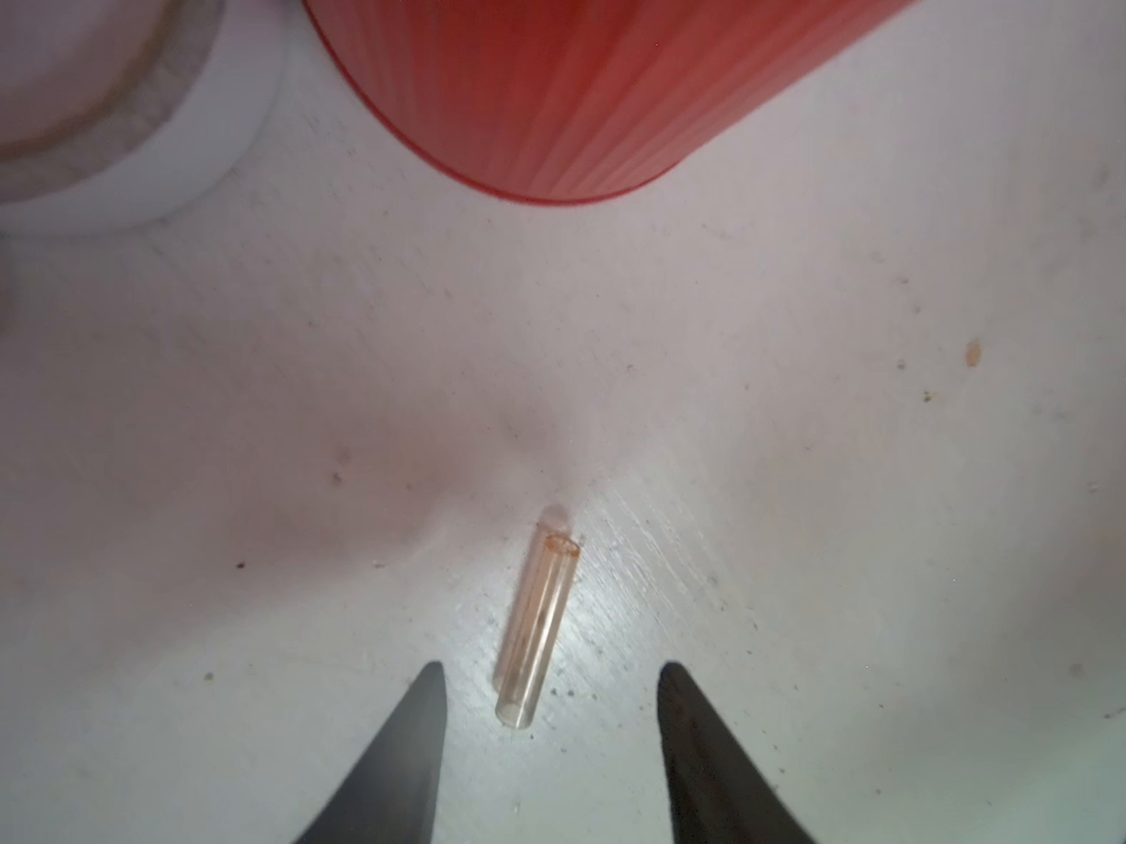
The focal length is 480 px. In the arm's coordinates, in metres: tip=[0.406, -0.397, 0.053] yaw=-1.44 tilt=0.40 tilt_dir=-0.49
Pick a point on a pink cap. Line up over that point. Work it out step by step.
Pink cap: at (534, 624)
Spot straight below the gripper: (522, 605)
Offset right in the picture ~ 0.003 m
Offset up in the picture ~ -0.005 m
Picture right, in the arm's axes = (cos(yaw), sin(yaw)) = (cos(-1.44), sin(-1.44)) = (0.130, -0.991)
Picture up, in the arm's axes = (-sin(yaw), cos(yaw)) = (0.991, 0.130)
Move = offset right * picture right + offset up * picture up = 0.003 * (0.130, -0.991) + (-0.005) * (0.991, 0.130) = (-0.005, -0.004) m
New position = tip + move = (0.406, -0.397) + (-0.005, -0.004) = (0.401, -0.401) m
Distance to move = sqrt((-0.005)**2 + (-0.004)**2) = 0.006 m
Lined up to begin with (within 0.02 m)? 0.006 < 0.02, so yes
